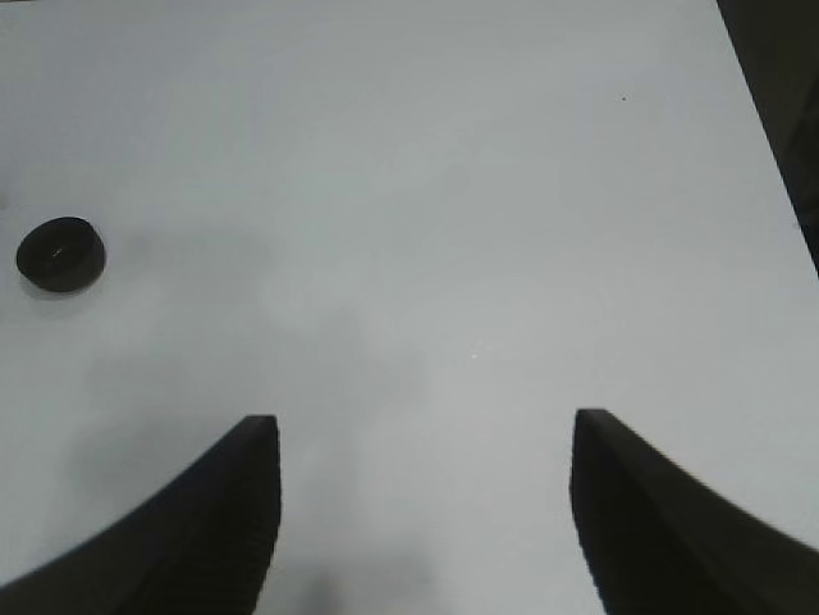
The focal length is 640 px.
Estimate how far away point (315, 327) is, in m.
0.388
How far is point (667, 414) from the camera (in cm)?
35.5
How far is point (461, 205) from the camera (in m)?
0.438
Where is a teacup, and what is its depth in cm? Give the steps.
Location: (59, 253)
Opposite edges: (44, 222), (78, 291)
Span in pixels = √((78 − 44)² + (291 − 222)²) = 77 px
True span ≈ 4.8 cm
Depth = focal length × true span / span in pixels = 640 × 4.8 / 77 = 39.9 cm
